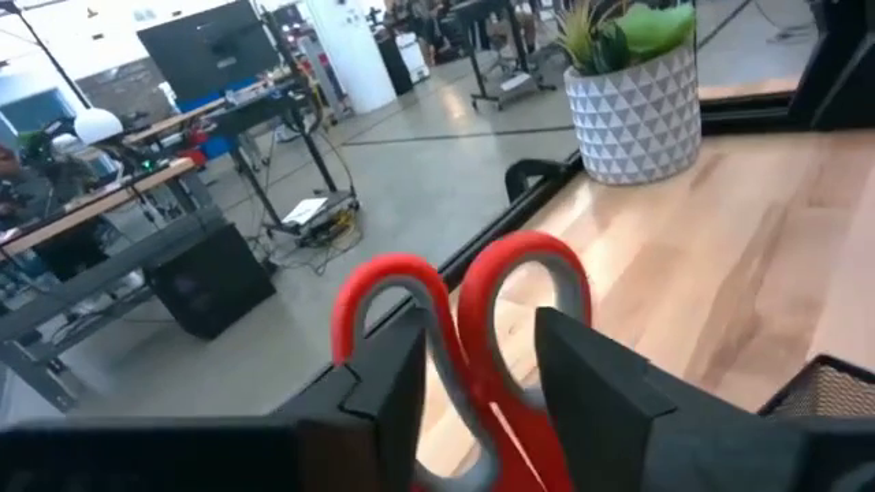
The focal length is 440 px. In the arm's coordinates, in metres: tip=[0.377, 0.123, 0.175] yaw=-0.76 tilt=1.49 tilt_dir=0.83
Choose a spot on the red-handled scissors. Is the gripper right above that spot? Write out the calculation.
Red-handled scissors: pixel (473, 330)
Spot straight below the gripper: (482, 326)
Error right in the image ≈ -0.002 m
Error up in the image ≈ -0.006 m
Image right, in the arm's axes = (cos(yaw), sin(yaw)) = (cos(-0.76), sin(-0.76)) = (0.725, -0.689)
Image up, in the arm's axes = (-sin(yaw), cos(yaw)) = (0.689, 0.725)
Move = error right × image right + error up × image up = -0.002 × (0.725, -0.689) + (-0.006) × (0.689, 0.725) = (-0.006, -0.003) m
Target = tip + move = (0.377, 0.123) + (-0.006, -0.003) = (0.371, 0.120) m
Length of the move = √((-0.006)² + (-0.003)²) = 0.007 m
Lined up (within 0.02 m)? 0.007 < 0.02, so yes
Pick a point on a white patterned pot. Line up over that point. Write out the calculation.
White patterned pot: pixel (632, 101)
Spot straight below the gripper: (482, 326)
Error right in the image ≈ 0.178 m
Error up in the image ≈ 0.373 m
Image right, in the arm's axes = (cos(yaw), sin(yaw)) = (cos(-0.76), sin(-0.76)) = (0.725, -0.689)
Image up, in the arm's axes = (-sin(yaw), cos(yaw)) = (0.689, 0.725)
Move = error right × image right + error up × image up = 0.178 × (0.725, -0.689) + 0.373 × (0.689, 0.725) = (0.386, 0.148) m
Target = tip + move = (0.377, 0.123) + (0.386, 0.148) = (0.763, 0.271) m
Length of the move = √(0.386² + 0.148²) = 0.413 m
Lined up before moving (within 0.02 m)? 0.413 ≥ 0.02, so no
